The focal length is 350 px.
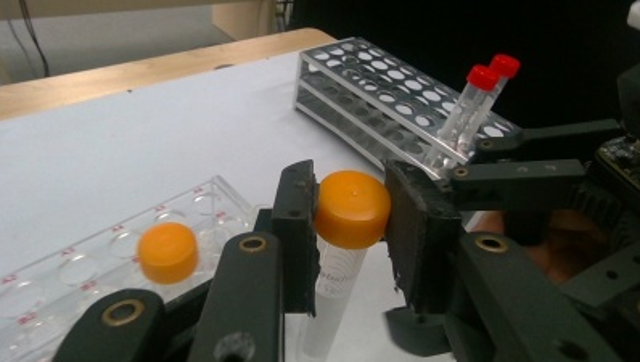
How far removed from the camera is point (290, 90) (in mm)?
456

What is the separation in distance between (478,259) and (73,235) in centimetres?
28.5

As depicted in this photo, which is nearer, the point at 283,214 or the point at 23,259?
the point at 283,214

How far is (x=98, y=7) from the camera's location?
51.03 inches

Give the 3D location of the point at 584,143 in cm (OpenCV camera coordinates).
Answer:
(11.4, -1.6, 15.1)

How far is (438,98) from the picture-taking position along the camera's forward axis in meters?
0.353

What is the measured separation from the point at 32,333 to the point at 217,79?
1.174 feet

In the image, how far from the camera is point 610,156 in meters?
0.139

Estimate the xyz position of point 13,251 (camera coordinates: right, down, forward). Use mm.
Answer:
(-213, 49, 236)

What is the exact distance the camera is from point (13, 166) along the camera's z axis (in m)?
0.288

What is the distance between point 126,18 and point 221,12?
1.871ft

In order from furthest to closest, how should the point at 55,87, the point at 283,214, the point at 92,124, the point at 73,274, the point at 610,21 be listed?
the point at 610,21
the point at 55,87
the point at 92,124
the point at 73,274
the point at 283,214

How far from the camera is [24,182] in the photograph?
0.279m

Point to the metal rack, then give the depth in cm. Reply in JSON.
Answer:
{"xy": [375, 82], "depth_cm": 35.5}

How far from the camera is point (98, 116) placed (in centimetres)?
35.2

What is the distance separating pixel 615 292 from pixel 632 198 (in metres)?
0.042

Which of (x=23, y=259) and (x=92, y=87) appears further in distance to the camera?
(x=92, y=87)

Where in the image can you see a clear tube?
(332,300)

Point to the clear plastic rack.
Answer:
(71, 274)

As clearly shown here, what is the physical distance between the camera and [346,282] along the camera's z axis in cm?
13.3
